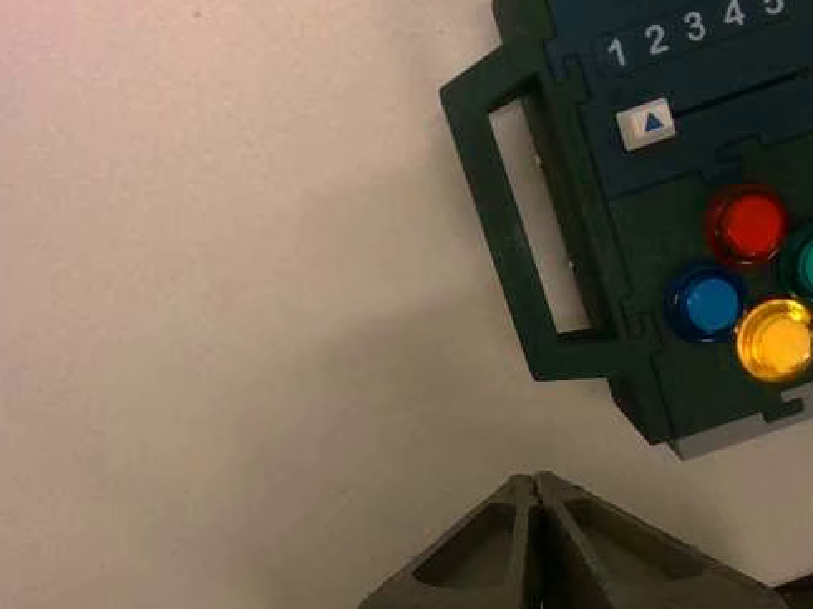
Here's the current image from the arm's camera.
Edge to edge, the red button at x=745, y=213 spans 2.8 cm.
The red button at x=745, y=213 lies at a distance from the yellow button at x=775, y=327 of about 4.6 cm.
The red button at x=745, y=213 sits 26.6 cm from the camera.
